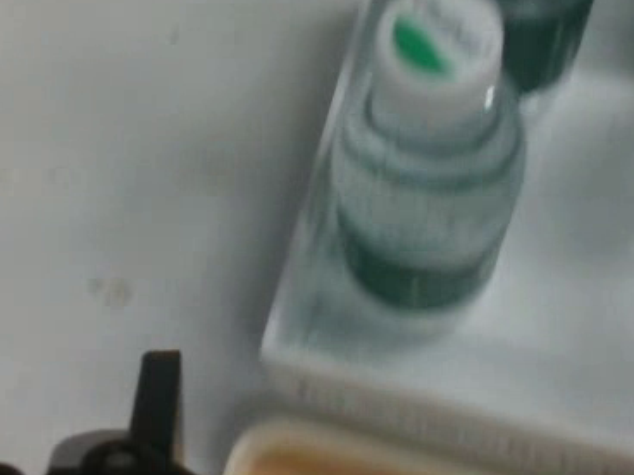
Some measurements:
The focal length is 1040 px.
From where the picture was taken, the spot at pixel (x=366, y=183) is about 0.312 m away.
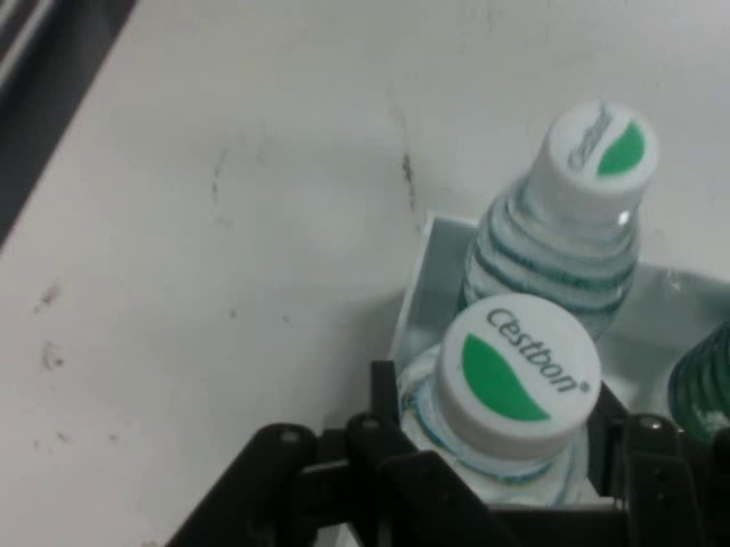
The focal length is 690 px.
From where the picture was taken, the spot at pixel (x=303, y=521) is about 0.125 m away.
